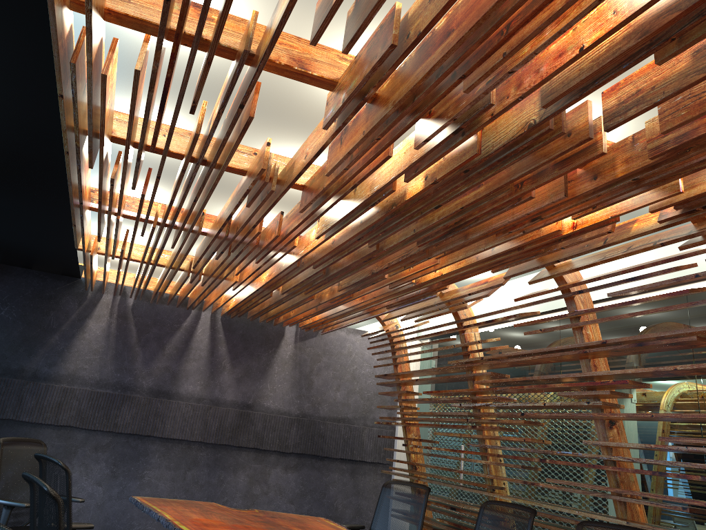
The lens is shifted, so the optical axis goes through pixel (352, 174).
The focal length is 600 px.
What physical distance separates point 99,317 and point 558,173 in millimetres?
6753

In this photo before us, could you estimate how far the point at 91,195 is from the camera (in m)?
5.23

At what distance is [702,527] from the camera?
4.56 m

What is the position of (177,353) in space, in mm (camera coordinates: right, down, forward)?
(-2362, 2413, 8139)

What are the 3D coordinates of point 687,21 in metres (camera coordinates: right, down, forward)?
(1.13, -0.52, 2.05)

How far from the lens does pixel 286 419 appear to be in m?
8.35

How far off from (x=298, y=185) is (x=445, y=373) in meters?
3.29

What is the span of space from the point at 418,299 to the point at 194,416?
374 cm

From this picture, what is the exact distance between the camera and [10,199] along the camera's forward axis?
200 inches

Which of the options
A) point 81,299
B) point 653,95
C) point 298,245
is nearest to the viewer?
point 653,95

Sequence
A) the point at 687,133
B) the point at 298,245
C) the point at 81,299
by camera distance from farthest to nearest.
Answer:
the point at 81,299 → the point at 298,245 → the point at 687,133

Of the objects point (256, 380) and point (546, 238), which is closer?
point (546, 238)

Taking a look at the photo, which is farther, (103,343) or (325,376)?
(325,376)

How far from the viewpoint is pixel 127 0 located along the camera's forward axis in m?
2.66

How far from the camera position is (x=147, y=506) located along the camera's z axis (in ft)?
16.9

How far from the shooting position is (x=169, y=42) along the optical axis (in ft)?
11.9

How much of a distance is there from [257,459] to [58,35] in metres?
7.04

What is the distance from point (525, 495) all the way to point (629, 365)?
1.98 m

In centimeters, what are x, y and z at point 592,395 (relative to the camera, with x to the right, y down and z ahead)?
(172, 158, 434)

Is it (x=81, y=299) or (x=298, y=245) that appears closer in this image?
(x=298, y=245)

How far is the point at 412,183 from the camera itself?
3697 mm

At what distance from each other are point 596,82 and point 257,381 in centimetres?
718

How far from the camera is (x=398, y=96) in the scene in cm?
270
